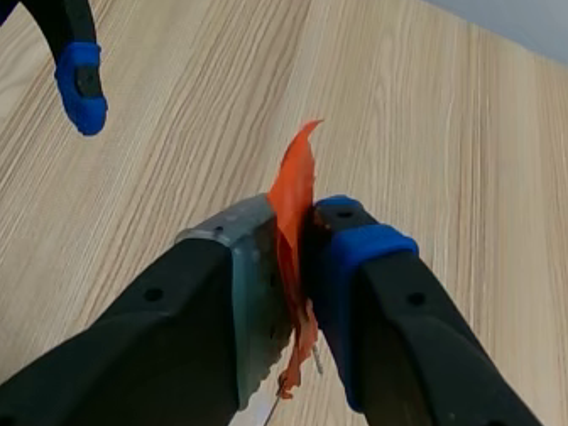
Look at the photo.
the surface at x=563, y=134 camera depth	609 mm
the surface at x=149, y=332 camera depth	83 mm
the surface at x=349, y=283 camera depth	102 mm
the surface at x=193, y=267 camera depth	98 mm
the surface at x=168, y=291 camera depth	92 mm
the surface at x=501, y=147 camera depth	572 mm
depth reading for the surface at x=426, y=239	491 mm
dist the surface at x=501, y=147 to the surface at x=426, y=239	141 mm
